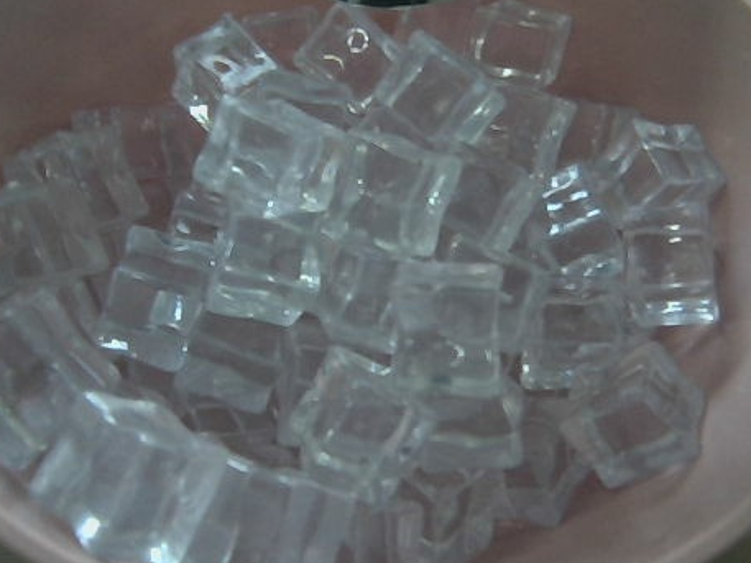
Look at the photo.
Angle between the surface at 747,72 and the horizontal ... 77 deg
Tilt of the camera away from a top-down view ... 32 deg
